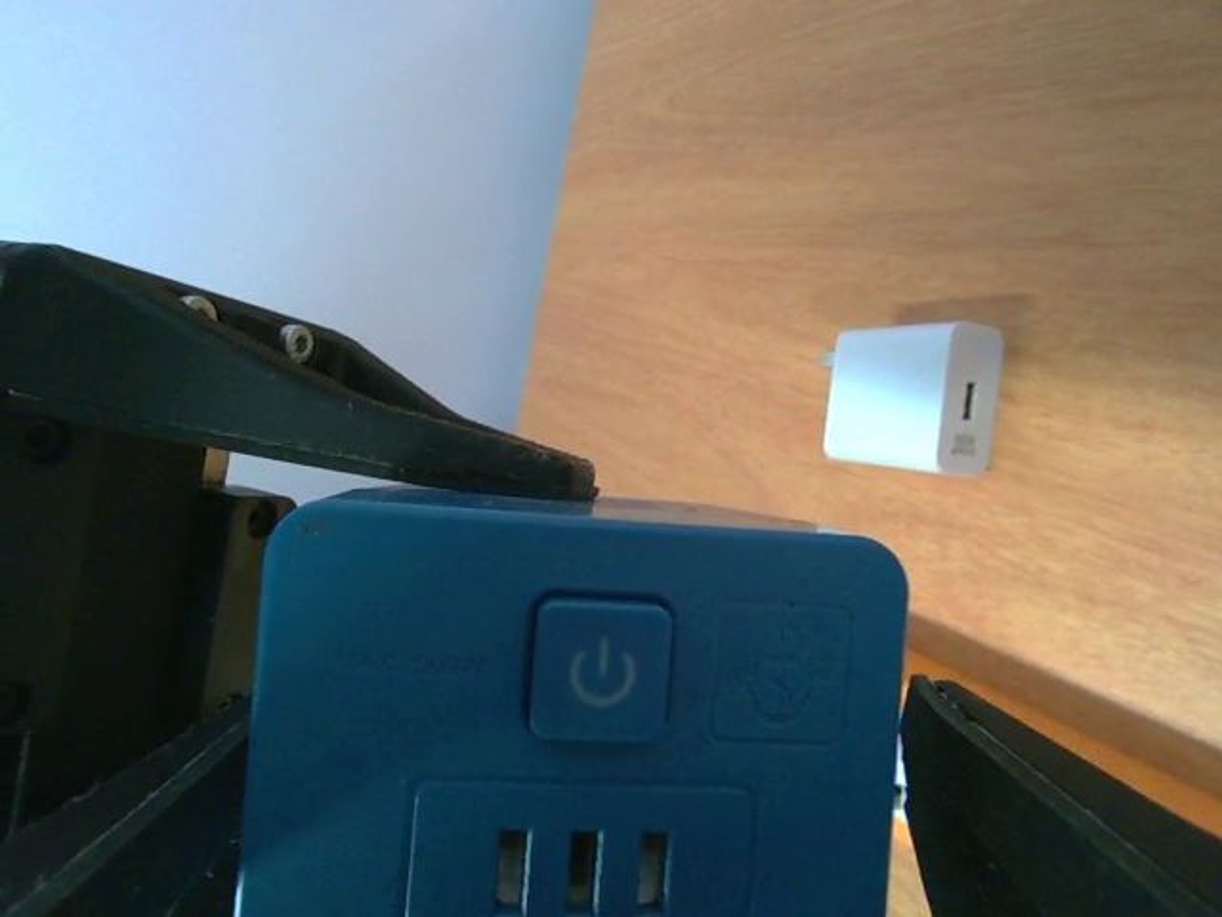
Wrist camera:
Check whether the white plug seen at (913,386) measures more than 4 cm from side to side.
Yes
